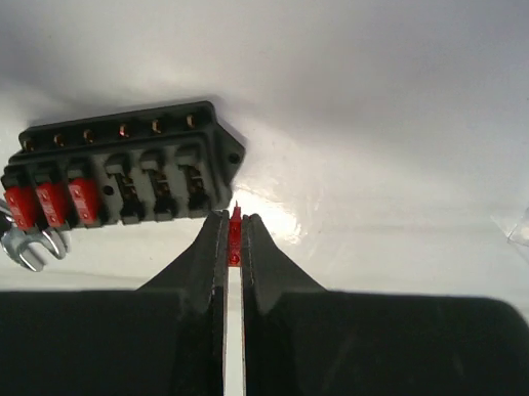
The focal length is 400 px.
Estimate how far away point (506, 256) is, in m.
0.198
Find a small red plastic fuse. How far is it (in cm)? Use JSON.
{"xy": [19, 198], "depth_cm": 17.2}
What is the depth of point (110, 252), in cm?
22.4
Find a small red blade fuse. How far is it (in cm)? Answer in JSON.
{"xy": [236, 220], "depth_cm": 13.0}
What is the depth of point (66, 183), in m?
0.173
